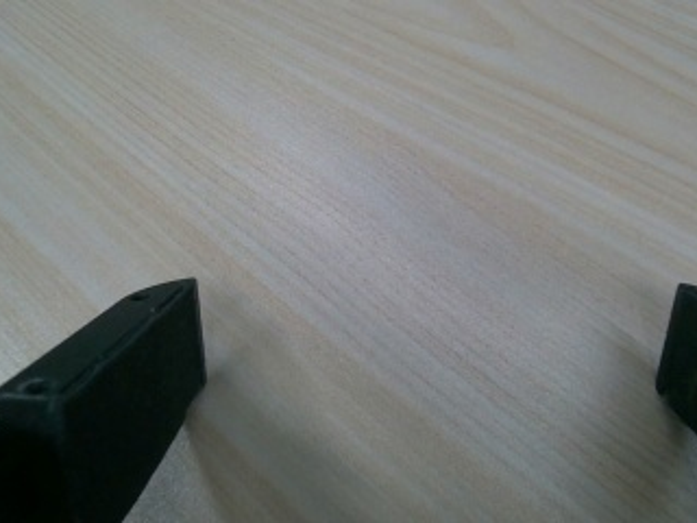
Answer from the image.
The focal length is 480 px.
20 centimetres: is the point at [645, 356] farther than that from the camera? no
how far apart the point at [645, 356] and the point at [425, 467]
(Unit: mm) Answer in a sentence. The direct distance between the point at [645, 356] and the point at [425, 467] works out to 51 millimetres.
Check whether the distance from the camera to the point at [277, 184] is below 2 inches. no
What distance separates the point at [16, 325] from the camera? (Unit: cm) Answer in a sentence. Relative to the camera, the point at [16, 325] sits at a depth of 10.8 centimetres.
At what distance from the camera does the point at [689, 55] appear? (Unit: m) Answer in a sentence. In this image, the depth of the point at [689, 55] is roughly 0.133 metres.
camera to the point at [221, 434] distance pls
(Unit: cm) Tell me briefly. The point at [221, 434] sits 9.4 centimetres from the camera.
